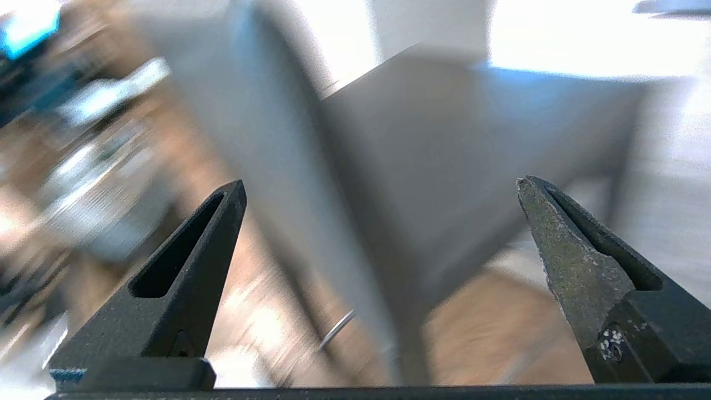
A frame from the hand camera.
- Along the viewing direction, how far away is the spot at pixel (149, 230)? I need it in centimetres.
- Close to 128.5 centimetres.
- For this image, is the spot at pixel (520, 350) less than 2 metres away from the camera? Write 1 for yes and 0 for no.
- 1
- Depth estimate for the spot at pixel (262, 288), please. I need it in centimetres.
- Close to 114.5 centimetres.
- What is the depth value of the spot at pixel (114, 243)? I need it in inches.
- Looks like 47.8 inches.
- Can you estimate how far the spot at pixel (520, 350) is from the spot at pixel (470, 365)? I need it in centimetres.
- They're about 11.1 centimetres apart.
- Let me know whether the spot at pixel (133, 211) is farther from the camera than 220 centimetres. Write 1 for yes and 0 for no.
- 0
